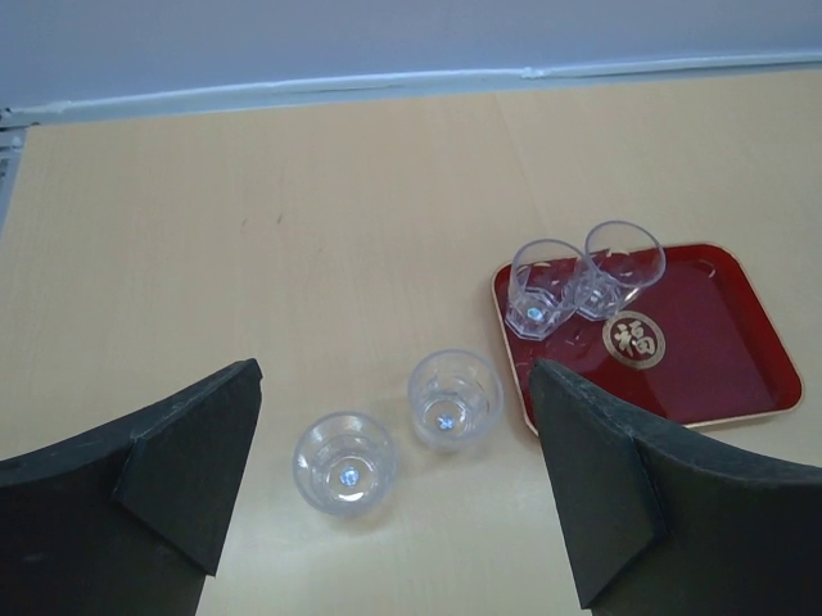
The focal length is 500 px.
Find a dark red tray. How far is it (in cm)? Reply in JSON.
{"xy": [695, 353], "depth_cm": 43.1}
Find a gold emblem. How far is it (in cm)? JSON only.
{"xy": [632, 336], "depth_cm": 43.4}
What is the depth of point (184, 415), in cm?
10.2
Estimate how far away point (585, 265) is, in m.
0.387
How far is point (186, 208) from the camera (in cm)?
47.5
